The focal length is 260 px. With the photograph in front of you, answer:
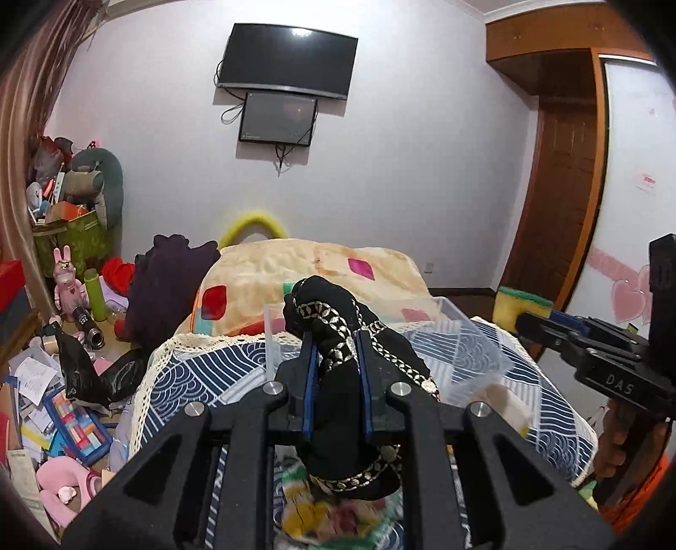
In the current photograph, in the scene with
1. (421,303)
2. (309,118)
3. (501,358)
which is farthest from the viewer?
(309,118)

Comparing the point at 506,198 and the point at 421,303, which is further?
the point at 506,198

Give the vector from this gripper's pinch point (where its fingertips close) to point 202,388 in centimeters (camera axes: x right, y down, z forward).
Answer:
(-15.6, 9.6, 11.6)

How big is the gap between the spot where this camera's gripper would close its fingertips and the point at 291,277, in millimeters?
533

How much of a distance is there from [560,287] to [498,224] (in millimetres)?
794

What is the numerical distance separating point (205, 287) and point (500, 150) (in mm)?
2227

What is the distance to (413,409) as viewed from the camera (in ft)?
0.217

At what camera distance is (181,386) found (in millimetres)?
239

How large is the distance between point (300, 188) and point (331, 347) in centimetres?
145.2

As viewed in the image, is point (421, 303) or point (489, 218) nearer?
point (421, 303)

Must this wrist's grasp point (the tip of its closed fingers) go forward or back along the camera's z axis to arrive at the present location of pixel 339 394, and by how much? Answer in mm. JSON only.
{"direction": "back", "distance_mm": 37}

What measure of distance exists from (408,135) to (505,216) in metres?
1.215

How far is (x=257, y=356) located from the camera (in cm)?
32.0

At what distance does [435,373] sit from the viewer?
310mm

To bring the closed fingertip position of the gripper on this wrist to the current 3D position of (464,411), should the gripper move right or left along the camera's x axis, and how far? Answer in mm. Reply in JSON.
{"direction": "right", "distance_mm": 40}

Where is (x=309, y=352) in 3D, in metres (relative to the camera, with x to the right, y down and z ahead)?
(-0.012, 0.032, 0.103)

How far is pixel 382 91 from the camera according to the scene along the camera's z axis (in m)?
1.283

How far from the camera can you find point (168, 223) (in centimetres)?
130.0

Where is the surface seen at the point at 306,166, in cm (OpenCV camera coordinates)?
(-18.4, -61.7, 139.5)

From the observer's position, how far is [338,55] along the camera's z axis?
107.1 centimetres

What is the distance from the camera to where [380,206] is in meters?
1.621

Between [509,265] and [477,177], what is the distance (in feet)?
2.957

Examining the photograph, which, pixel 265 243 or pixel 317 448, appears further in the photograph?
pixel 265 243

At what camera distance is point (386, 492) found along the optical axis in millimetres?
77

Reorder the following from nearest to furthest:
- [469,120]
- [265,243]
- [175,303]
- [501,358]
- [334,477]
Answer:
1. [334,477]
2. [501,358]
3. [175,303]
4. [265,243]
5. [469,120]

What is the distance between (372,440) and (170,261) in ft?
2.437

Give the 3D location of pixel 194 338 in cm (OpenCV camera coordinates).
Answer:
(-20.1, 9.0, 31.5)
